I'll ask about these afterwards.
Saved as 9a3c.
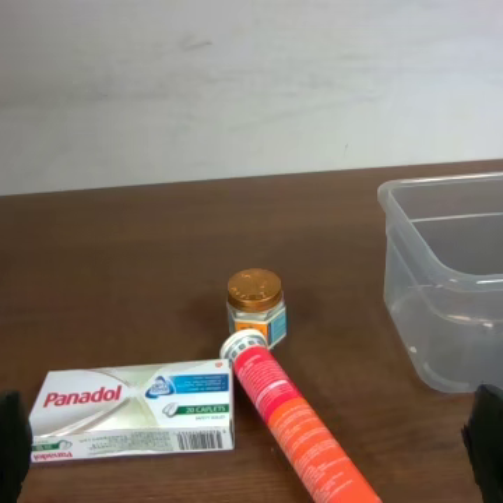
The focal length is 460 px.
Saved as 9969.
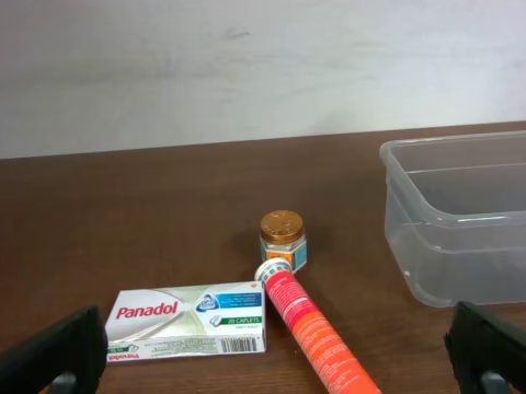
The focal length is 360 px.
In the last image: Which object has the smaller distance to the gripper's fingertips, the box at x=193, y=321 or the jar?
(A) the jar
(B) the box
B
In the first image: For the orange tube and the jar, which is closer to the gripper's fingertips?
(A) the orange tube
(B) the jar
A
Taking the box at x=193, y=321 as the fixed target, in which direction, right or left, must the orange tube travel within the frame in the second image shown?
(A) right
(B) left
B
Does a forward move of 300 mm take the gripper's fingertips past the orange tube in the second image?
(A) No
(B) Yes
B
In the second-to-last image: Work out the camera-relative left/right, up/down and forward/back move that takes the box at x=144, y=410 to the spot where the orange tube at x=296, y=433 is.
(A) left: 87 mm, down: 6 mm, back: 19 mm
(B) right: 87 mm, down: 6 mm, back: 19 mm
B
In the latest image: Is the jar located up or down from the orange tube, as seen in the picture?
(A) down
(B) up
B
